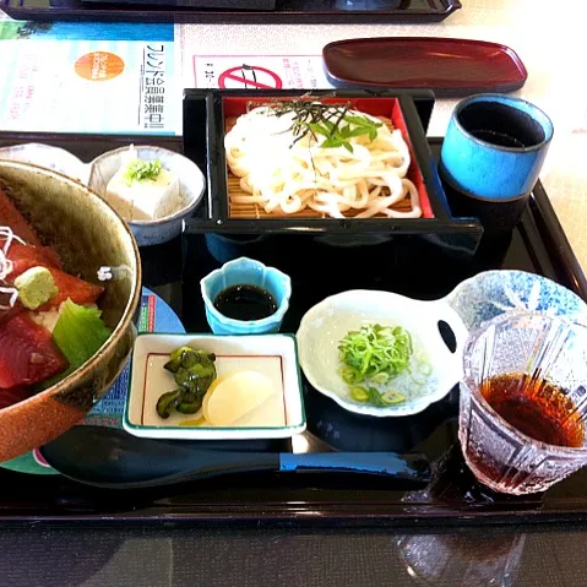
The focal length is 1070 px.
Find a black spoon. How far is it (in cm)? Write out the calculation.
Pixel: (195, 463)
Opposite edges: (41, 452), (427, 467)
Size in pixels = sqrt((427 - 41)^2 + (467 - 452)^2) = 386 px
True size: about 20.5 cm
Depth = focal length * true size / size in pixels = 1070 * 20.5 / 386 = 56.8 cm
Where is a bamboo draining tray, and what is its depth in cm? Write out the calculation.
Pixel: (260, 212)
Opposite edges: (228, 190), (409, 210)
Size in pixels = sqrt((409 - 228)^2 + (210 - 190)^2) = 182 px
True size: about 11.7 cm
Depth = focal length * true size / size in pixels = 1070 * 11.7 / 182 = 68.8 cm
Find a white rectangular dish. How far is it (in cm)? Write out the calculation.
Pixel: (226, 363)
Opposite edges: (130, 387), (299, 385)
Size in pixels = sqrt((299 - 130)^2 + (387 - 385)^2) = 169 px
True size: about 9.5 cm
Depth = focal length * true size / size in pixels = 1070 * 9.5 / 169 = 60.1 cm
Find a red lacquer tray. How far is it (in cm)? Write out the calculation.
Pixel: (424, 64)
Opposite edges: (324, 61), (525, 69)
Size in pixels = sqrt((525 - 324)^2 + (69 - 61)^2) = 201 px
True size: about 16.2 cm
Depth = focal length * true size / size in pixels = 1070 * 16.2 / 201 = 86.2 cm
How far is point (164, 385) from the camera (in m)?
0.601
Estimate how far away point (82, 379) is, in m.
0.527
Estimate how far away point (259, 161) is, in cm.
69.6
